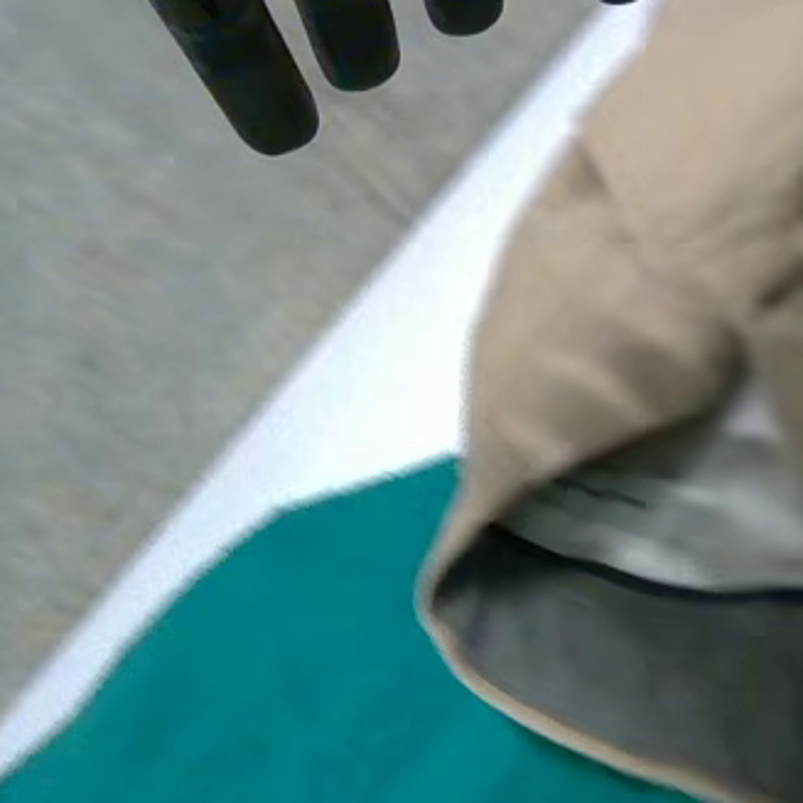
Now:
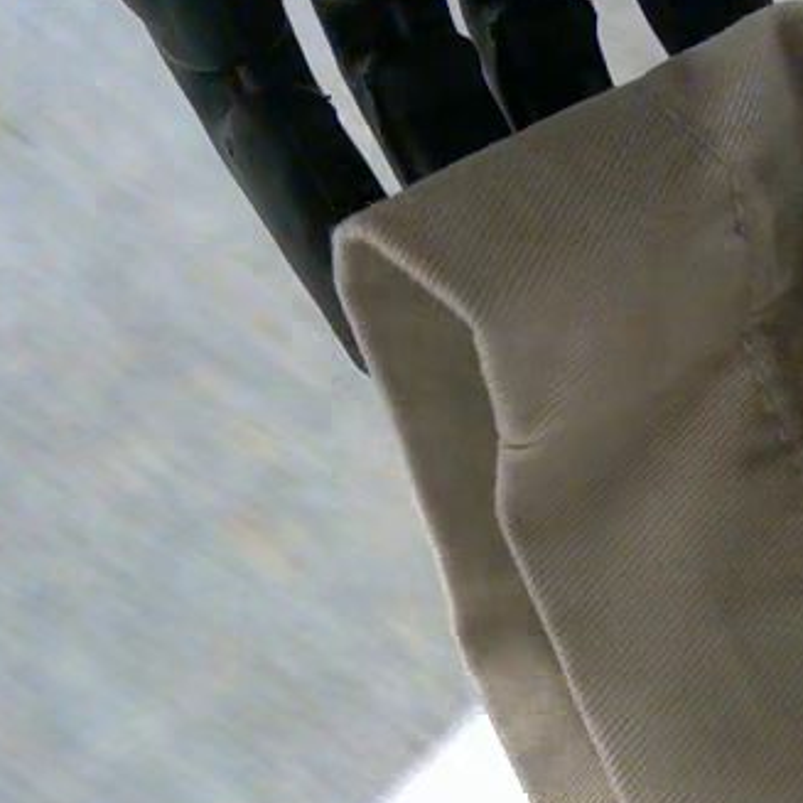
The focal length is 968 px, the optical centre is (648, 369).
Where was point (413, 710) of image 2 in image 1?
[59, 577]
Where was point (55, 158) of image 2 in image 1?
out of view
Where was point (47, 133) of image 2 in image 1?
out of view
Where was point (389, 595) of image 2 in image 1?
[16, 477]
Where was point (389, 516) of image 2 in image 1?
[4, 407]
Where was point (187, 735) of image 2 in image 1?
out of view
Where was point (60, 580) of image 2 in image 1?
out of view
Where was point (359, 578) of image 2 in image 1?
out of view
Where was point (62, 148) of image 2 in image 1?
out of view
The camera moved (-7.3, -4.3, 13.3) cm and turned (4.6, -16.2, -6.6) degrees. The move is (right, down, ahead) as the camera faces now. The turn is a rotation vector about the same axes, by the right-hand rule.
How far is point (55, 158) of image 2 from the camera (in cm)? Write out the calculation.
In image 1: out of view, so can't triangulate
Depth ≈ 46.1 cm
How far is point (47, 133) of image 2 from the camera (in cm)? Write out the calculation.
In image 1: out of view, so can't triangulate
Depth ≈ 45.9 cm
